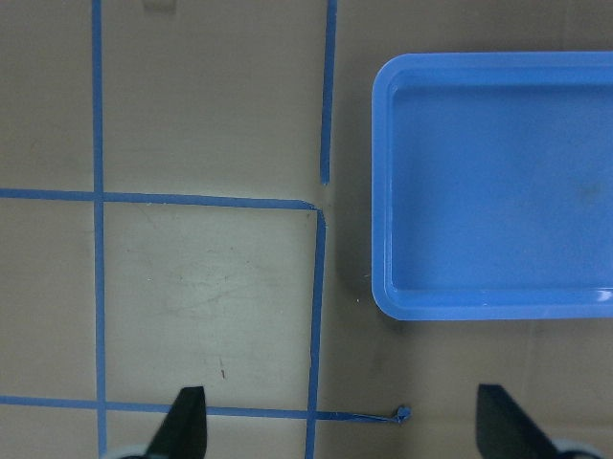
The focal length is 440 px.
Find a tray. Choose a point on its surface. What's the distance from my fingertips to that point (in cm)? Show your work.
Where the fingertips would meet: at (343, 390), depth: about 16.0 cm
Tray: at (492, 142), depth: about 46.6 cm
Forward = object depth - fingertip depth = 46.6 - 16.0 = 30.6 cm
Right of the fingertips: about 18.0 cm
Down from the fingertips: about -15.0 cm
Total distance = sqrt(forward^2 + right^2 + down^2) = sqrt(30.6^2 + 18.0^2 + (-15.0)^2) = 38.5 cm
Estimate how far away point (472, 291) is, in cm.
48.5
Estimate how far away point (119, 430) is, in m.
0.51
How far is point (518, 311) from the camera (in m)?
0.46
